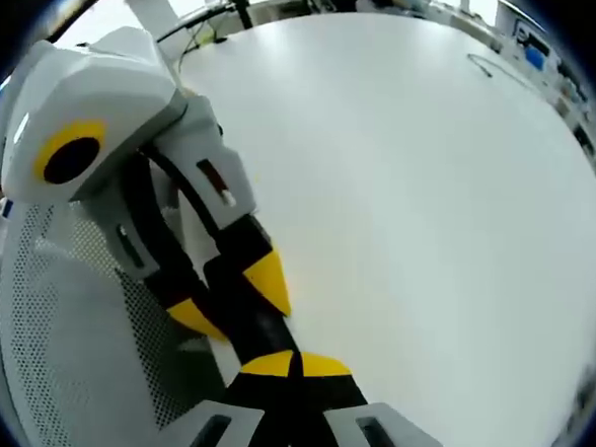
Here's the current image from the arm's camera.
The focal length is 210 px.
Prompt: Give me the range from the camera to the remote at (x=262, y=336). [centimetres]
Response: 11.2 centimetres

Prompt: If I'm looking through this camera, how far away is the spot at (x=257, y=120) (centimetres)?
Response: 21.4 centimetres

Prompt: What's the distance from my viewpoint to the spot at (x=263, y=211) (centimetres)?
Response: 16.8 centimetres

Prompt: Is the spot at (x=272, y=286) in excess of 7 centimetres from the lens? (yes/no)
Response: yes

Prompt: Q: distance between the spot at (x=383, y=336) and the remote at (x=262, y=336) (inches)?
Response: 3.2 inches

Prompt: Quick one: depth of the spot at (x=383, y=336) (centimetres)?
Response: 12.1 centimetres

